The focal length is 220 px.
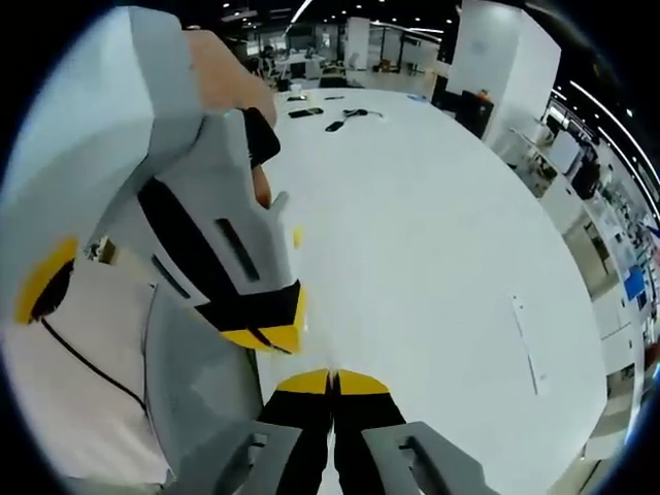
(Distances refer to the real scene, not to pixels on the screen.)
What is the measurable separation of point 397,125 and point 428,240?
69.2cm

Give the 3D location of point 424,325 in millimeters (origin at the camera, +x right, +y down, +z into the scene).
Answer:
(175, 115, 372)

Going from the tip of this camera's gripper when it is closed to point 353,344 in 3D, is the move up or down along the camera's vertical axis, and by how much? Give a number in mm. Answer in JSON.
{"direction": "down", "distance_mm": 83}

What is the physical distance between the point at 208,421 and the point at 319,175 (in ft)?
2.03

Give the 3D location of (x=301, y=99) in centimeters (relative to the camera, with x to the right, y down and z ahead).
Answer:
(-17.7, -98.3, 101.5)

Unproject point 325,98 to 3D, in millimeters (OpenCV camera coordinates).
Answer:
(-36, -992, 1024)

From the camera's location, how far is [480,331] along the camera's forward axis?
0.36 meters

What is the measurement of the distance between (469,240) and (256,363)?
565mm

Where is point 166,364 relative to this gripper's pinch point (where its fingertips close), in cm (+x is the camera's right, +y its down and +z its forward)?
(-23.6, 8.1, 8.2)

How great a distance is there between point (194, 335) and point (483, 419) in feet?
1.79

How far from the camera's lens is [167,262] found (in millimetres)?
70

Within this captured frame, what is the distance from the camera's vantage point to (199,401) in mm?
218

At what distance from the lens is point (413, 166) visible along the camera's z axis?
0.64 m

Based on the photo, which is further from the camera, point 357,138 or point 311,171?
point 357,138

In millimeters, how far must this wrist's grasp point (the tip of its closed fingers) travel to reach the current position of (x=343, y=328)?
248

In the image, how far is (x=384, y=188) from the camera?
0.56m

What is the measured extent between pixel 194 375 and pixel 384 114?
4.006ft

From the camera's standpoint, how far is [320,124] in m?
0.79

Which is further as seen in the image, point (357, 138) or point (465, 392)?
point (357, 138)

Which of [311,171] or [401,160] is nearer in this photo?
[311,171]

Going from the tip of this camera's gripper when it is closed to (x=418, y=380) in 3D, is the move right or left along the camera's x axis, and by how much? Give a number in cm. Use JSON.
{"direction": "right", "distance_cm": 14.0}

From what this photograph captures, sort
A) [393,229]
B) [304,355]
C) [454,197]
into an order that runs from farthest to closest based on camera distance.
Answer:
[454,197], [393,229], [304,355]

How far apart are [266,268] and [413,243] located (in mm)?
451

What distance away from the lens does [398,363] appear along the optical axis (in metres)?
0.34

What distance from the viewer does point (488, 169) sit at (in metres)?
0.70

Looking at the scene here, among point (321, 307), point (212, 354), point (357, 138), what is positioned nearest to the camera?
point (212, 354)

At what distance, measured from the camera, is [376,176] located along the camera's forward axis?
58.9cm
